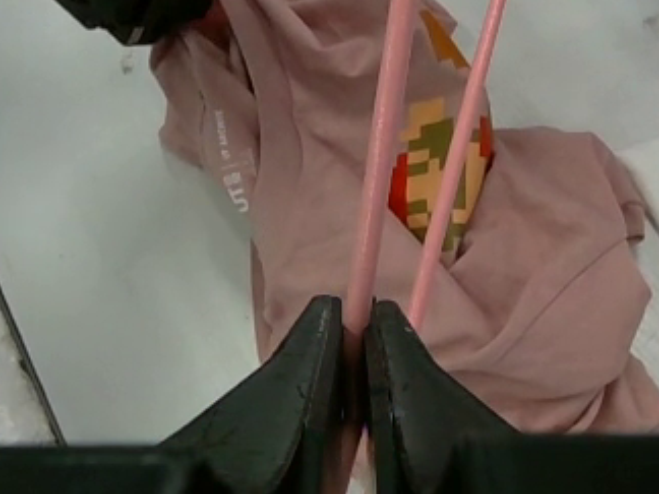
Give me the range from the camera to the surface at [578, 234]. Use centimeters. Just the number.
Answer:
38.9
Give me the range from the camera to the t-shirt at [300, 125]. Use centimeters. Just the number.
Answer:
42.0
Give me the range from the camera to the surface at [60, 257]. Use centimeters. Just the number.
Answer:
50.9
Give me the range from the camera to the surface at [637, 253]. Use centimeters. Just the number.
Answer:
44.4
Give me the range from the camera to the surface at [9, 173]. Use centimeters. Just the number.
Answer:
54.3
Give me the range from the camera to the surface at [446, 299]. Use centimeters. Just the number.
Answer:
38.4
